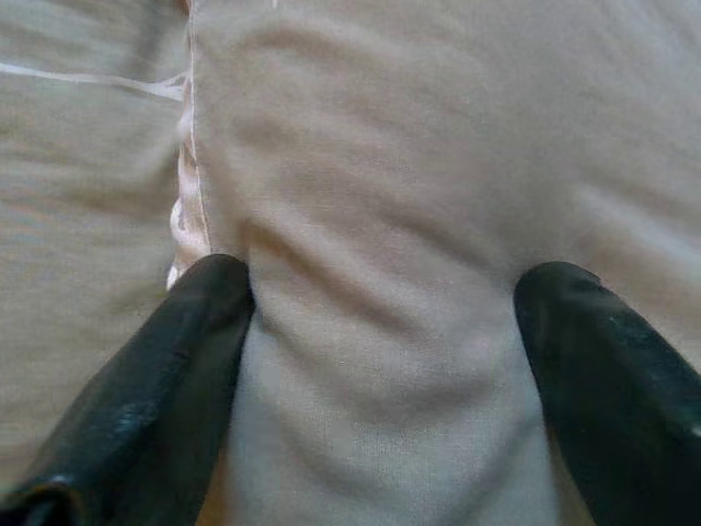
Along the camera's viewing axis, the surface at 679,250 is 0.105 meters out.
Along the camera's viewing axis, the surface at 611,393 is 0.067 meters out.
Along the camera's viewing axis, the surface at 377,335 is 0.077 meters out.
